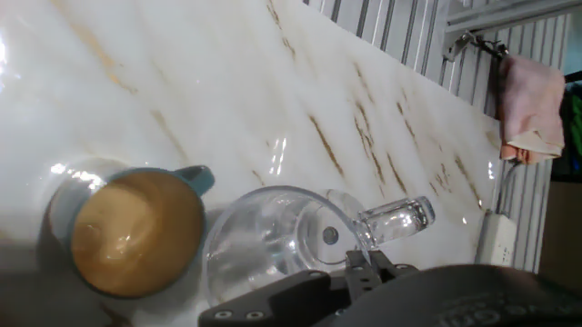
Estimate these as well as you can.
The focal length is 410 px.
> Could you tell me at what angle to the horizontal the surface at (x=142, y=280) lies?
approximately 88 deg
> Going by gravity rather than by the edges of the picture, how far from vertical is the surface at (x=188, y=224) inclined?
approximately 1 deg
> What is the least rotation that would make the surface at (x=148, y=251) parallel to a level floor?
approximately 89 deg
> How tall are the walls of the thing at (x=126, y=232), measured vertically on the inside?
approximately 101 mm
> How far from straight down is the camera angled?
approximately 37 deg
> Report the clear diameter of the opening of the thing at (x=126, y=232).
approximately 78 mm
